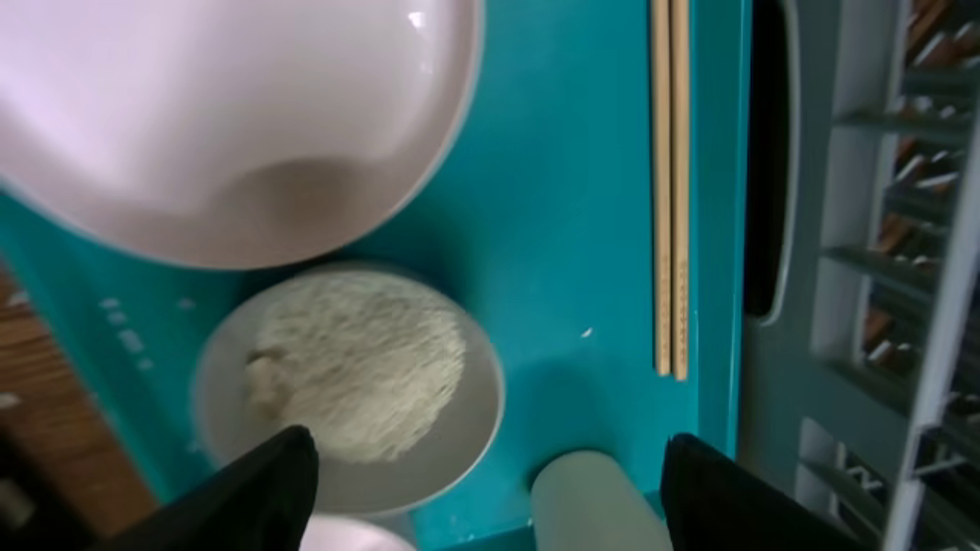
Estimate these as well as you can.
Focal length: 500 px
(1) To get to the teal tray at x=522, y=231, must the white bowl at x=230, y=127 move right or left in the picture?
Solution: Right
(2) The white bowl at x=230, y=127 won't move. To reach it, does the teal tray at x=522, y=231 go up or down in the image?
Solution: Up
